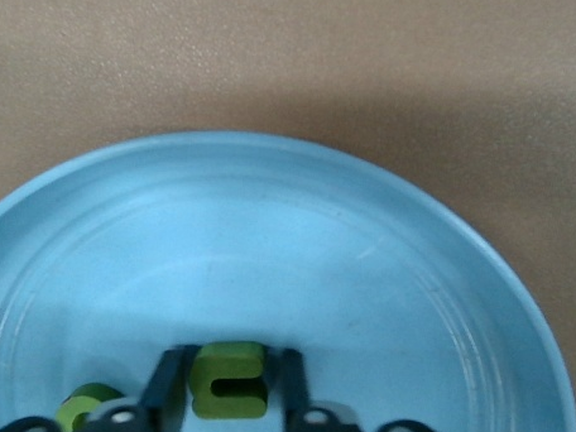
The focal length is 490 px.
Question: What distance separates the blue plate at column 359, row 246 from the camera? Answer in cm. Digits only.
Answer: 14.8

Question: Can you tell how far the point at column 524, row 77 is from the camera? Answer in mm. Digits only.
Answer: 143

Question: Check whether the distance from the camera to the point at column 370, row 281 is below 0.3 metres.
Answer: yes

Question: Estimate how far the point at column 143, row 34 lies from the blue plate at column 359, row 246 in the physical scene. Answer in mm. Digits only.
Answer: 90

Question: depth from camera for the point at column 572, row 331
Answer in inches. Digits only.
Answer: 6.3

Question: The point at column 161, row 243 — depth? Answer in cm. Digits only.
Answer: 15.0

